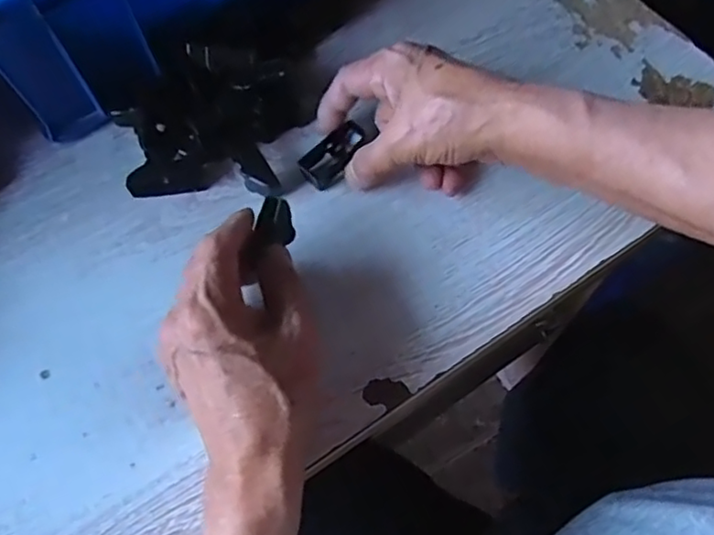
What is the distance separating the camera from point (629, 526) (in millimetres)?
353

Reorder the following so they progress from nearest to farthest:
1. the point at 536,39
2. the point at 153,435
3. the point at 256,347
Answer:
the point at 256,347
the point at 153,435
the point at 536,39

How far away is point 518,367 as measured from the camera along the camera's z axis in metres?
1.10

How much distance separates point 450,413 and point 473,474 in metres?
0.13

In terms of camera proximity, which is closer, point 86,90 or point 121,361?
point 121,361

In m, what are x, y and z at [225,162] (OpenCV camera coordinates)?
(-0.093, -0.074, 0.441)

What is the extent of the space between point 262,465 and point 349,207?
0.625ft

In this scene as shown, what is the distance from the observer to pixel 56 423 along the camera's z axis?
37.5 cm

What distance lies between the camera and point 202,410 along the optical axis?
1.081 ft

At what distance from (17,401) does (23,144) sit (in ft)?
0.62

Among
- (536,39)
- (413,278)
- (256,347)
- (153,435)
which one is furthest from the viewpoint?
(536,39)

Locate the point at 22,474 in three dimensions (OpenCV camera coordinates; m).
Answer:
(-0.194, 0.120, 0.364)

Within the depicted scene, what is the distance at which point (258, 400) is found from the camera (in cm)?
31.0

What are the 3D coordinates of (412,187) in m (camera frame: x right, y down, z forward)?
(0.038, -0.055, 0.434)

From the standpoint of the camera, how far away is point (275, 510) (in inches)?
11.91

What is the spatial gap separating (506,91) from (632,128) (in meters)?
0.07

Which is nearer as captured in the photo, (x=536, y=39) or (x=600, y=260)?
(x=600, y=260)

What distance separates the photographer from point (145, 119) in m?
0.45

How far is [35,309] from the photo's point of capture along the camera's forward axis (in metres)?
0.41

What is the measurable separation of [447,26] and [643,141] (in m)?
0.23

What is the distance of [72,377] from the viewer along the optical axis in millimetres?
388

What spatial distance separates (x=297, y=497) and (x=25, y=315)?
22.4 cm

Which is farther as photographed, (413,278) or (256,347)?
(413,278)
